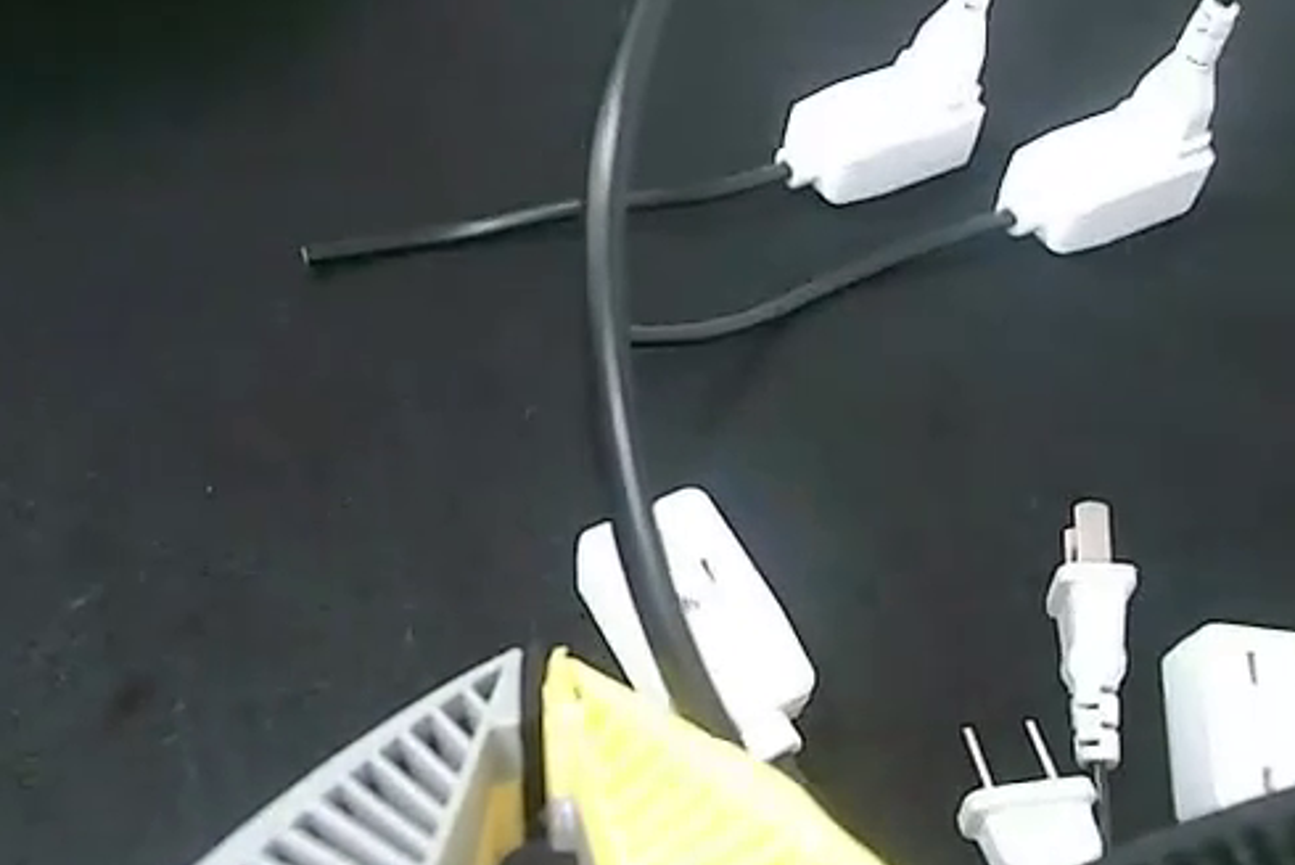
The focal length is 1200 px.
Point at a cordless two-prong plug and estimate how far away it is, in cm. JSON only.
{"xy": [1024, 810], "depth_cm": 21.8}
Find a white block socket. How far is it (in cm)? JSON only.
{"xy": [1261, 712], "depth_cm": 22.2}
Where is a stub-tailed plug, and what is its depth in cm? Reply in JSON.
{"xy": [1084, 625], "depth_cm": 23.7}
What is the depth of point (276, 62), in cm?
35.5
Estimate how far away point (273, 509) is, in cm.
26.5
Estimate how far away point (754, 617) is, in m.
0.232
